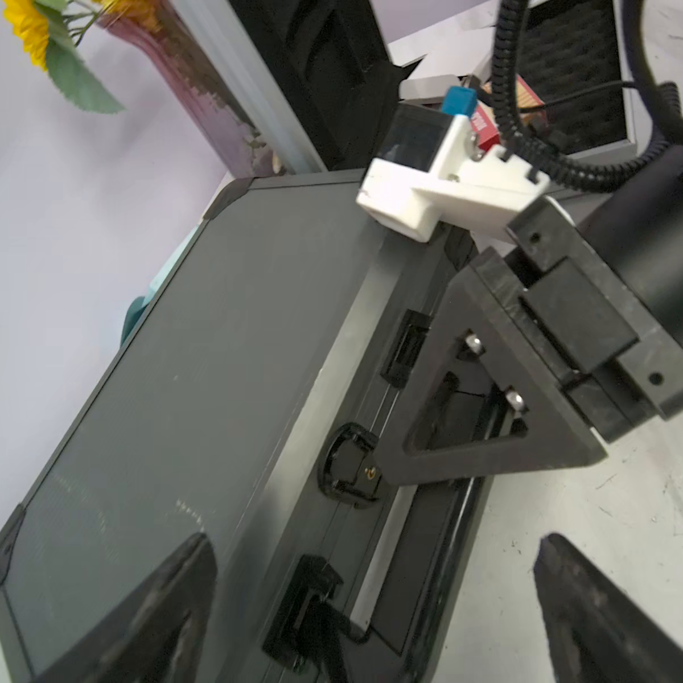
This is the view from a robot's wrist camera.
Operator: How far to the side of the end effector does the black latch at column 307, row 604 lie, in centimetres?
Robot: left: 3.5
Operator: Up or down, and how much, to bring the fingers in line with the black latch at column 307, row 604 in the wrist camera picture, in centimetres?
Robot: down: 9.5
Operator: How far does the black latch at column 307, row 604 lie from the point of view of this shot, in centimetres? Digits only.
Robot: 17.6
